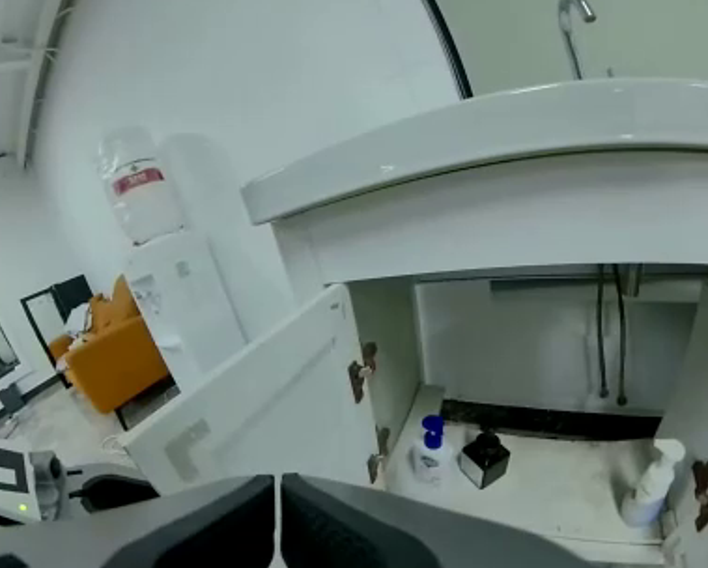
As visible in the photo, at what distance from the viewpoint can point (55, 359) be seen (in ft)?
5.53

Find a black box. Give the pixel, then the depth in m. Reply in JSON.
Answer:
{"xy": [482, 458], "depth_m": 0.459}

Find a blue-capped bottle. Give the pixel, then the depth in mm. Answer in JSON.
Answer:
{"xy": [428, 451], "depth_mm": 453}

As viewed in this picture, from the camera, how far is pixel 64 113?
4.232 ft

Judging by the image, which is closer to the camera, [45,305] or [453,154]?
[453,154]

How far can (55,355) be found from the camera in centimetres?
168.7

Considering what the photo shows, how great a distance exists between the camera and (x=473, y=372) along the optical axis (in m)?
0.85

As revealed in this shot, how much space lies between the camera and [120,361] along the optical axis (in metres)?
1.13

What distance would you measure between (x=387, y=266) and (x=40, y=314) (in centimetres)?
329.7

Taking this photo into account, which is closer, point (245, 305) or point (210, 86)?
point (210, 86)

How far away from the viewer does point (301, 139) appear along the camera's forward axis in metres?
0.81

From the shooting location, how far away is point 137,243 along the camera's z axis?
941 millimetres

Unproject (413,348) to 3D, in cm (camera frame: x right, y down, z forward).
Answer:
(16.7, 17.1, 77.7)

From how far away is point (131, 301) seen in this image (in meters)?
1.38

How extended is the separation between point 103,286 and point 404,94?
2.75 meters

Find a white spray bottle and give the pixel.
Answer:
[645,486]

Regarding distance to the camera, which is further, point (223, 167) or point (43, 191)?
point (43, 191)

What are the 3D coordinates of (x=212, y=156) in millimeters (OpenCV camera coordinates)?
(-499, -503, 951)

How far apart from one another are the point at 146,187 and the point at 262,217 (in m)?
0.93

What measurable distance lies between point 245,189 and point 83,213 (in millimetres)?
2505
